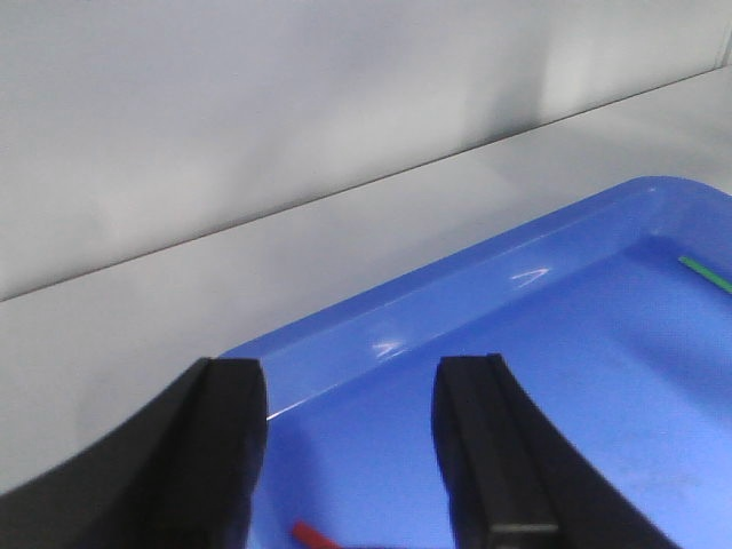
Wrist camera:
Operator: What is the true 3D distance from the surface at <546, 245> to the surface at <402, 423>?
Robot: approx. 5.3 inches
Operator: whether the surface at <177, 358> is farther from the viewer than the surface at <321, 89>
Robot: no
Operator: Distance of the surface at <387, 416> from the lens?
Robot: approx. 10.4 inches
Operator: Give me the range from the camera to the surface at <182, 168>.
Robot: approx. 14.2 inches
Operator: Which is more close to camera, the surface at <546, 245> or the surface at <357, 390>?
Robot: the surface at <357, 390>
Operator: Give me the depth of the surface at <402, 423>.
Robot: approx. 10.2 inches
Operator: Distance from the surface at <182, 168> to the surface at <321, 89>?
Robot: approx. 4.2 inches
